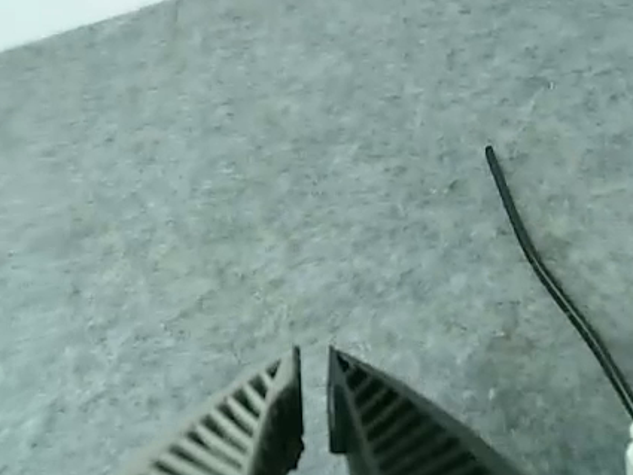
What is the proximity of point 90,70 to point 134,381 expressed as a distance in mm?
229

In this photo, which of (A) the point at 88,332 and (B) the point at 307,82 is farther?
(B) the point at 307,82

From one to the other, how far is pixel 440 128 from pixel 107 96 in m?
0.202

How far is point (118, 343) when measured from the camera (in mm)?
280

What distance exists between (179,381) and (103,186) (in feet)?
0.430

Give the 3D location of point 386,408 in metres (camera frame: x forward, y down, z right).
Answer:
(0.107, 0.028, 0.011)

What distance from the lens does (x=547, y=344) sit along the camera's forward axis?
0.722 ft

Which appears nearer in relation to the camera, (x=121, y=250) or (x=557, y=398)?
(x=557, y=398)

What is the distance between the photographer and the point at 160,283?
11.55 inches

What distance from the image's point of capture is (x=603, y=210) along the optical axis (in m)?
0.245

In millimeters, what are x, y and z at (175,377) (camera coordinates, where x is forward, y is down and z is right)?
(260, 53, -54)

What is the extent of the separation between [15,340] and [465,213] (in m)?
0.199

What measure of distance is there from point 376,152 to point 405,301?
0.082 metres

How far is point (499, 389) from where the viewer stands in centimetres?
21.6

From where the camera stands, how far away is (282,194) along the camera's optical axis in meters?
0.304

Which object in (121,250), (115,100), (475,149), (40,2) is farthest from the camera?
(40,2)

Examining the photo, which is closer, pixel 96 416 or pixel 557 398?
pixel 557 398

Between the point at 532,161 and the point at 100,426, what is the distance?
0.197 m

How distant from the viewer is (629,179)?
250 mm

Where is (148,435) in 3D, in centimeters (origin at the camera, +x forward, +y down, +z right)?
(24.8, 7.2, -6.0)

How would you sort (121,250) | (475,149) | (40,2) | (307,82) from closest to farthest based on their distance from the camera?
1. (475,149)
2. (121,250)
3. (307,82)
4. (40,2)

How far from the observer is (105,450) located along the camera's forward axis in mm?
250

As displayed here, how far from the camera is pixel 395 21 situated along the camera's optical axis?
1.174 ft
